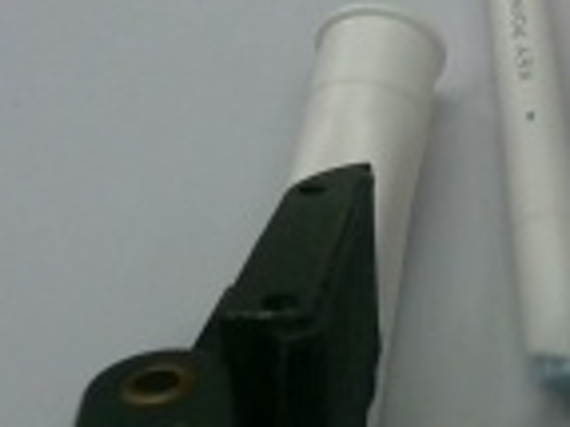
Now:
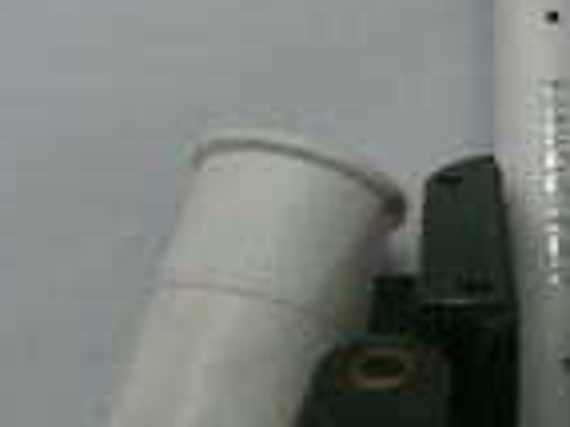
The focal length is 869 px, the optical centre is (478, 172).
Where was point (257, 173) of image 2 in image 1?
[362, 29]
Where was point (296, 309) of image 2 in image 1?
[395, 94]
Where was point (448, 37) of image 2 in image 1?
out of view
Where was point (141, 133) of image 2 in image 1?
[272, 60]
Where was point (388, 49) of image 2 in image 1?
out of view
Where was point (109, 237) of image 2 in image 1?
[263, 117]
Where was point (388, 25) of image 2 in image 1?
out of view
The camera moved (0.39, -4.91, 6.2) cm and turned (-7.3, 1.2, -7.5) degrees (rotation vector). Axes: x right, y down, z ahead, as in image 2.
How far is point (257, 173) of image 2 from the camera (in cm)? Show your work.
Match in image 1: (362, 29)
Lens distortion: small
Without the rotation = (362, 29) rotated by (7.3, -1.2, 7.5) degrees = (367, -104)
Disparity in y = -104 - 173 = -277 px
Pixels from centre = -104 - 172 = -276 px
Depth = (focal length · move down - pixels from centre · move ahead) / disparity = (869 · (-4.91) - (-276) · 6.2) / (-277) = (-4266.79 - (-1711.2)) / (-277) = -2555.59 / (-277) = 9.2 cm
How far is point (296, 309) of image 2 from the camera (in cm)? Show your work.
Match in image 1: (395, 94)
Lens distortion: small
Without the rotation = (395, 94) rotated by (7.3, -1.2, 7.5) degrees = (393, -31)
Disparity in y = -31 - 309 = -340 px
Pixels from centre = -31 - 172 = -203 px
Depth = (focal length · move down - pixels from centre · move ahead) / disparity = (869 · (-4.91) - (-203) · 6.2) / (-340) = (-4266.79 - (-1258.6)) / (-340) = -3008.19 / (-340) = 8.8 cm
